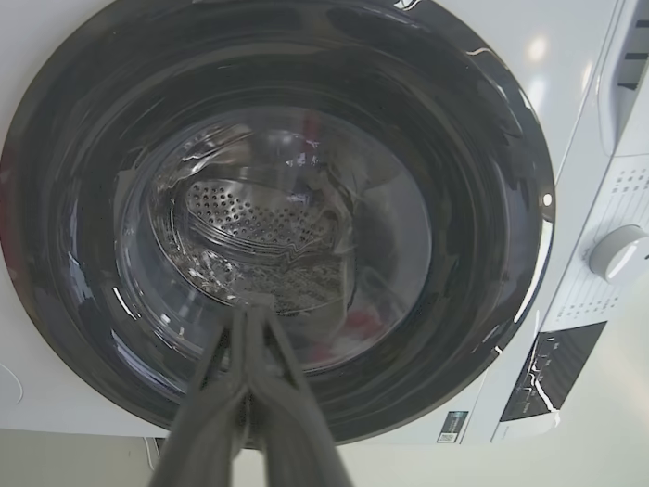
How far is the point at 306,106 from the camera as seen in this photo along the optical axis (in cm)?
35.6

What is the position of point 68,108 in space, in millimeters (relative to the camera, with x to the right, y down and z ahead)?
(-189, -101, 310)

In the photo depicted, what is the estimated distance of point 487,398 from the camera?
21.70 inches

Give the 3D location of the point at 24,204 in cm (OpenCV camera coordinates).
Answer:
(-24.2, -3.2, 33.2)

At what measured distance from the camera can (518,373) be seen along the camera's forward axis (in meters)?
0.538

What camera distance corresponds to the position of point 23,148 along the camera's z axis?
0.316 meters

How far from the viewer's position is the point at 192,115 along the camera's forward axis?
348 millimetres

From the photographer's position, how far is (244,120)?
36.0 centimetres

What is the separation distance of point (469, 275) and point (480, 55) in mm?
186

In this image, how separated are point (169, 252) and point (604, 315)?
0.449 meters

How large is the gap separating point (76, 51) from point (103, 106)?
1.61 inches

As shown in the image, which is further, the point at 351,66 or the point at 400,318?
the point at 400,318

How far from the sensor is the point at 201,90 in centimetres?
33.4

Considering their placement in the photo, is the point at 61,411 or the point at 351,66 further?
the point at 61,411

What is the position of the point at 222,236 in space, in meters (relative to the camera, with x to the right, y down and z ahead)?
(-0.100, -0.007, 0.429)

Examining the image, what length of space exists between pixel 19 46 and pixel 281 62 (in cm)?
18.7

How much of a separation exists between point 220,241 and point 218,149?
9.6 centimetres

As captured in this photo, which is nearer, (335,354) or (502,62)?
(502,62)

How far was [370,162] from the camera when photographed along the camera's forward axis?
15.48 inches

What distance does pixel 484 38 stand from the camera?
33.6 centimetres

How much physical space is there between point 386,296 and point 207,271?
179mm
